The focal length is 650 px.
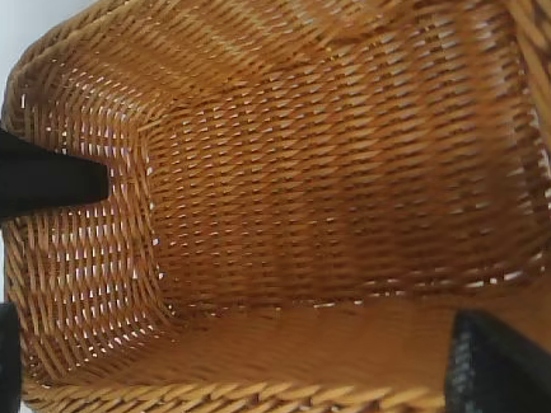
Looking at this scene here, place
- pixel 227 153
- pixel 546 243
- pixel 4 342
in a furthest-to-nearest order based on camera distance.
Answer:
pixel 227 153 → pixel 546 243 → pixel 4 342

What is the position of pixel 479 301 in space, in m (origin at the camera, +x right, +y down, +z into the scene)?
(0.088, 0.041, 0.293)

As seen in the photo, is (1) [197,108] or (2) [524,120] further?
(1) [197,108]

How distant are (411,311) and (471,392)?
184 millimetres

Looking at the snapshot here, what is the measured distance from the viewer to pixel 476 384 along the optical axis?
0.113 meters

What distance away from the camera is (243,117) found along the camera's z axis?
1.278ft

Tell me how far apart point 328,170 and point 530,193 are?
0.336 feet

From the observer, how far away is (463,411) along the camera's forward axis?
0.118m

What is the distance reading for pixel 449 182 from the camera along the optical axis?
30.8 centimetres

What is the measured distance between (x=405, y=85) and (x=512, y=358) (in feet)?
0.777

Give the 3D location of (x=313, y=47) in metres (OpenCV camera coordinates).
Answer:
(0.021, -0.087, 0.354)

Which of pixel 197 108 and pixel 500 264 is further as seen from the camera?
pixel 197 108

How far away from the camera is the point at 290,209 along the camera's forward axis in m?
0.365

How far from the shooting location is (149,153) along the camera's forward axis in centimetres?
43.4

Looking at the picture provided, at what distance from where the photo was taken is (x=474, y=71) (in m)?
0.301

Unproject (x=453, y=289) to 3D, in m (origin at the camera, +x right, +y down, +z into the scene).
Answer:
(0.081, 0.037, 0.305)

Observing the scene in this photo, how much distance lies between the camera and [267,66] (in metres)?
0.375

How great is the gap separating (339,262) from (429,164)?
0.229 feet

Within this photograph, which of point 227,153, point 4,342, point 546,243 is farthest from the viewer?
point 227,153

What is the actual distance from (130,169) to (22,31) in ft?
1.005

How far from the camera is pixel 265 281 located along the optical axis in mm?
373

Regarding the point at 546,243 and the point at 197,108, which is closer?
the point at 546,243

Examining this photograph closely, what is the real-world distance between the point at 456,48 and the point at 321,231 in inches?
4.50
